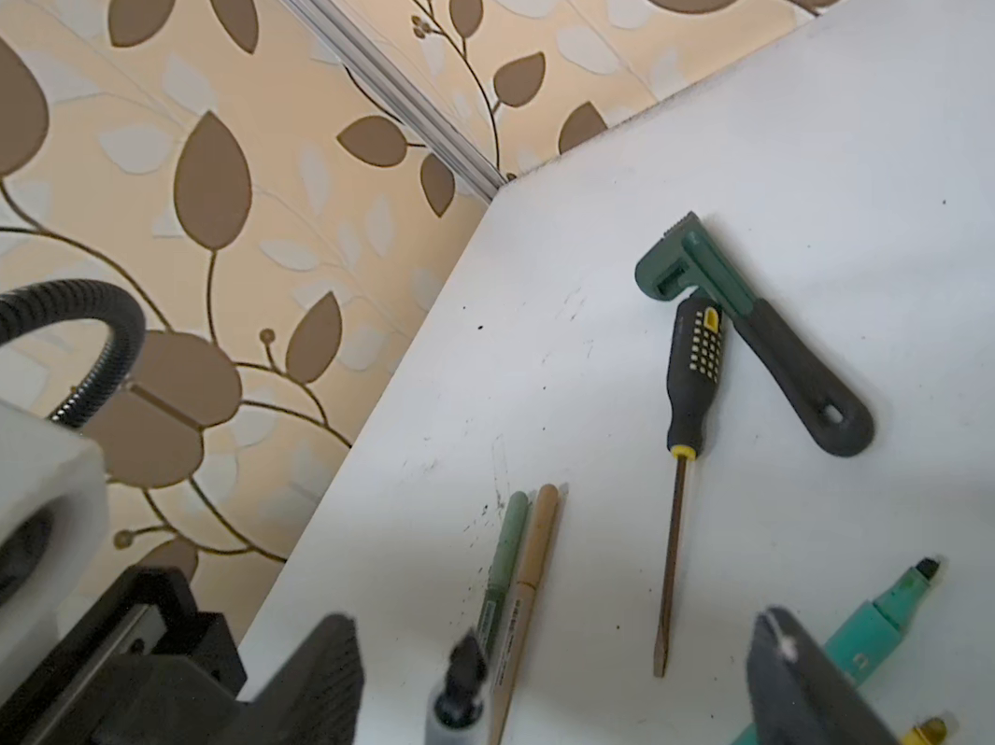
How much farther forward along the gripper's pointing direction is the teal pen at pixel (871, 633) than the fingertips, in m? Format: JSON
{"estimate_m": 0.082}

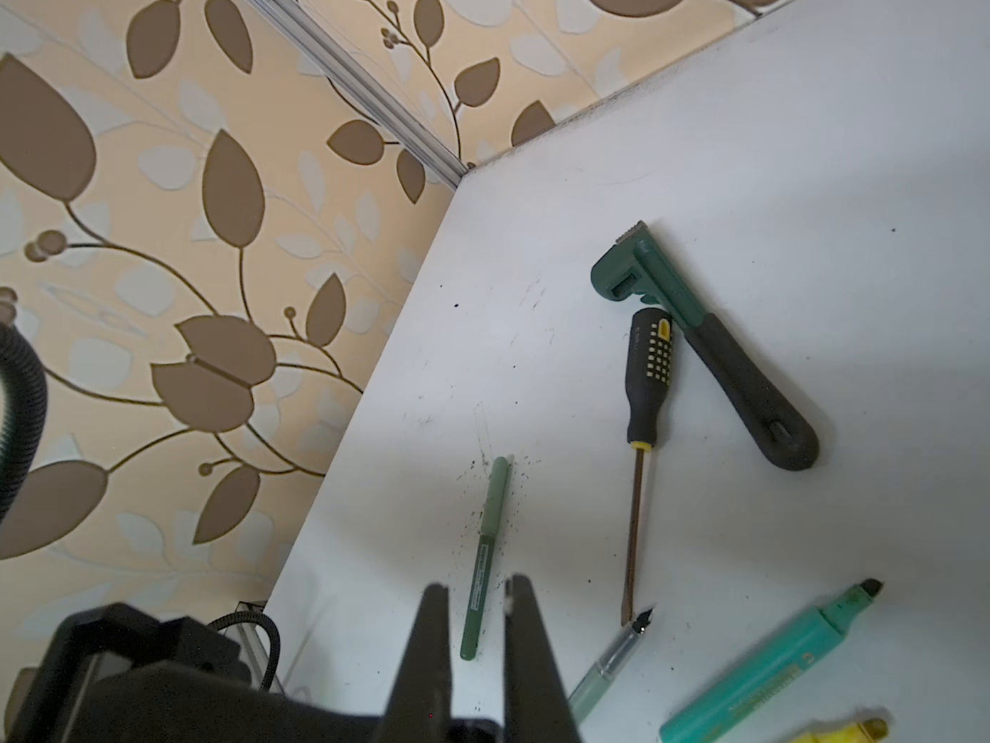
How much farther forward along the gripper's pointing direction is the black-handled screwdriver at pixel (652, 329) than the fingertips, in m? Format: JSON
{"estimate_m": 0.231}

